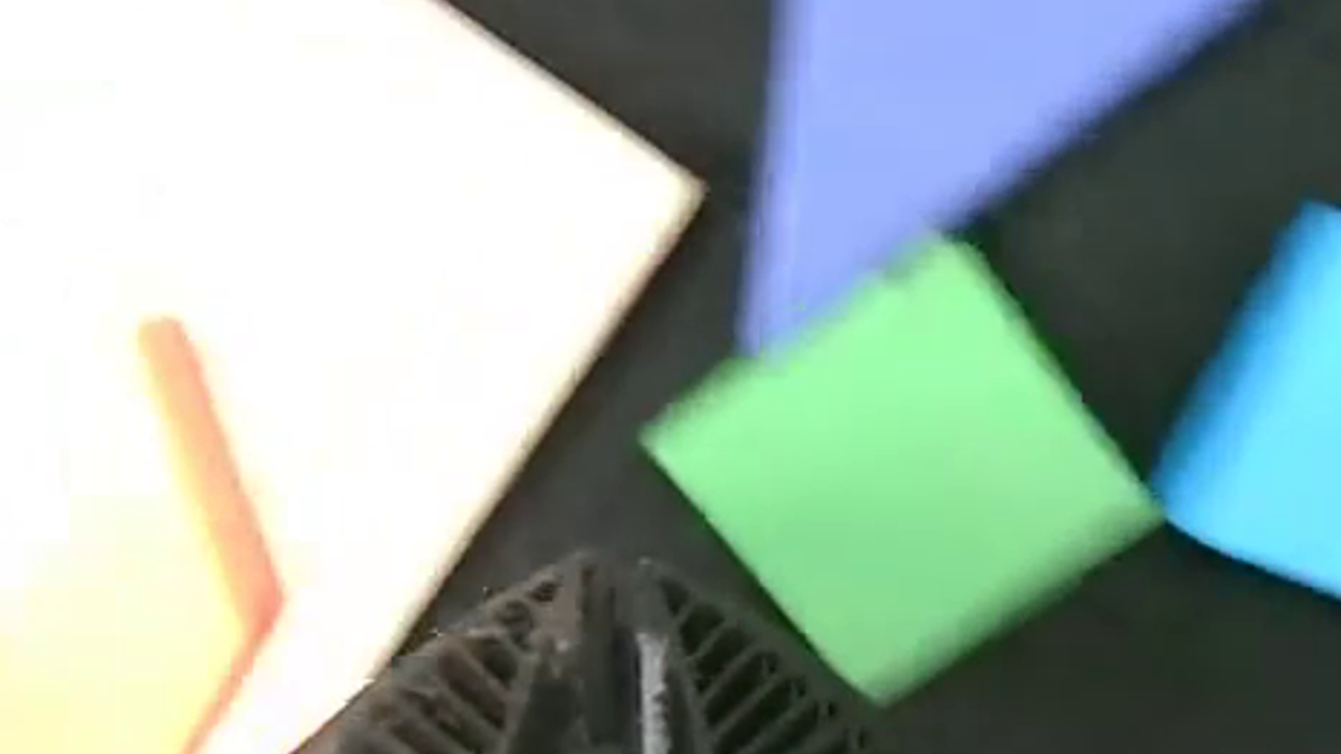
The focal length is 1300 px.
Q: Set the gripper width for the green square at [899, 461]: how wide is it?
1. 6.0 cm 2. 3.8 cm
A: 2. 3.8 cm
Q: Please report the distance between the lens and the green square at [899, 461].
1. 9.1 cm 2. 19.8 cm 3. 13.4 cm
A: 3. 13.4 cm
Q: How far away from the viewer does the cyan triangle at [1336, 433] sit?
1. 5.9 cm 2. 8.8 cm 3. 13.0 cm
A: 3. 13.0 cm
